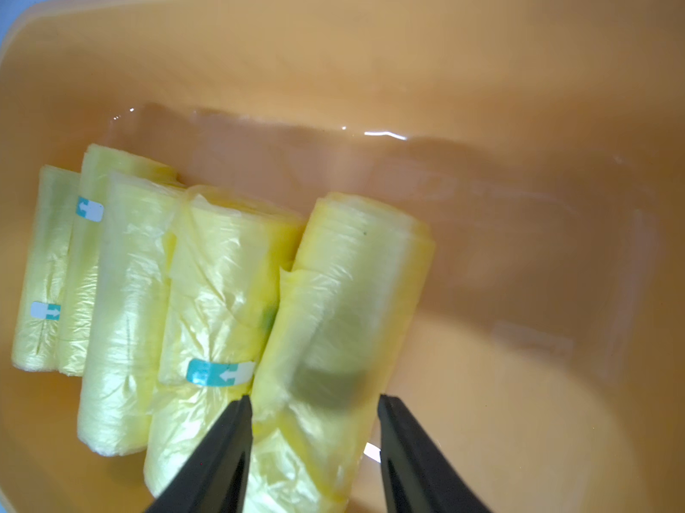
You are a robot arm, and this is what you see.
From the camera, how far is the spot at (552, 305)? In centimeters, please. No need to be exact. 13 centimeters
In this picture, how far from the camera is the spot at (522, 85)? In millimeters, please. 106 millimeters
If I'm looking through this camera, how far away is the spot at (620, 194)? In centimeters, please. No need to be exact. 12 centimeters
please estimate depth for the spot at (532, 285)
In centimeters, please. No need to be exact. 13 centimeters
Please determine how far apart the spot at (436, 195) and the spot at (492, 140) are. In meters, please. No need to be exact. 0.03 meters
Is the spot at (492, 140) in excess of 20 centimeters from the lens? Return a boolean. False
